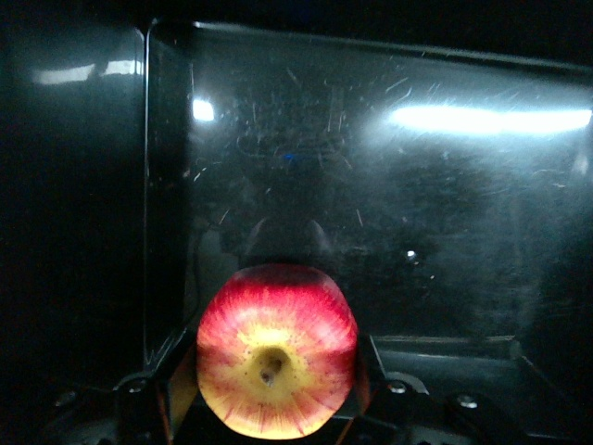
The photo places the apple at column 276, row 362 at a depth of 5 in.
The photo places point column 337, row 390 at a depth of 5 in.
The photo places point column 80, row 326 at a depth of 6 in.
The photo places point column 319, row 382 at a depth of 5 in.
